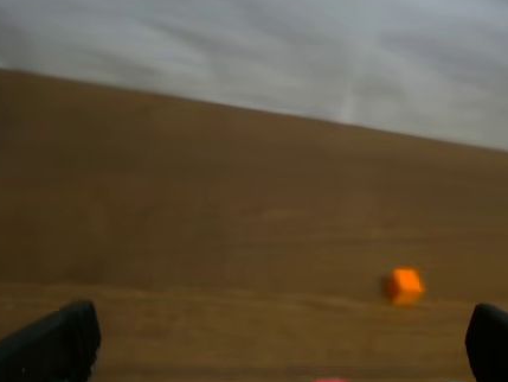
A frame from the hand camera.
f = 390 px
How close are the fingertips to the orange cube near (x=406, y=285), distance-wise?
roughly 33.9 cm
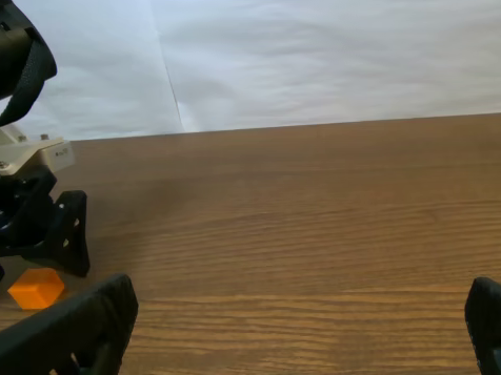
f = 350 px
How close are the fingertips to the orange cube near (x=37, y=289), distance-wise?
roughly 32.0 cm
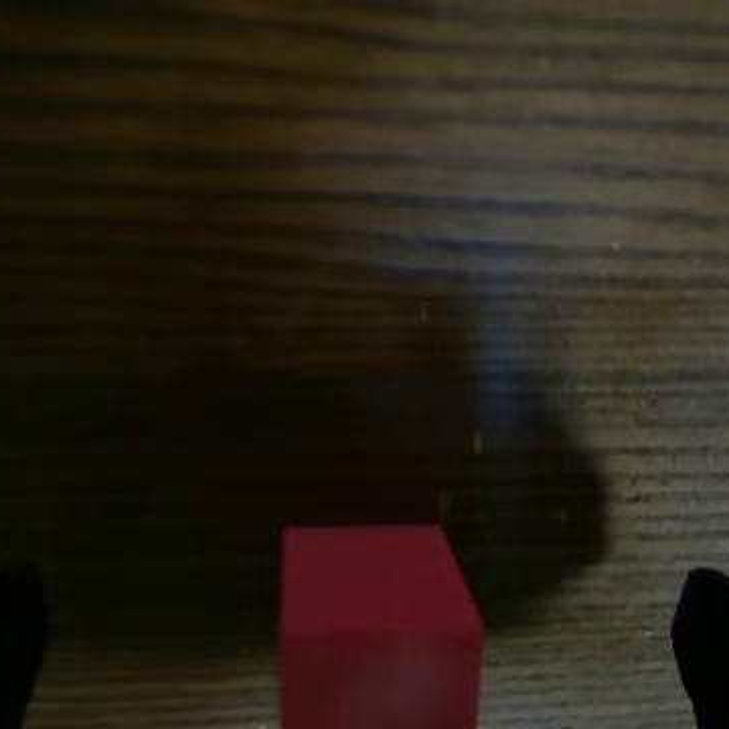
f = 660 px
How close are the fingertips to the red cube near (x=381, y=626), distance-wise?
roughly 1.8 cm
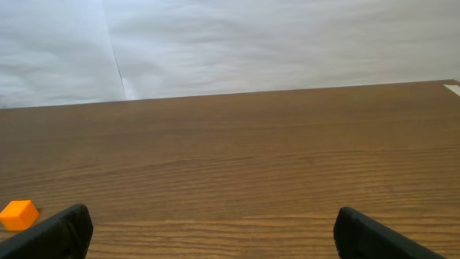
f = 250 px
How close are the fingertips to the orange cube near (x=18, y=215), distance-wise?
roughly 32.1 cm
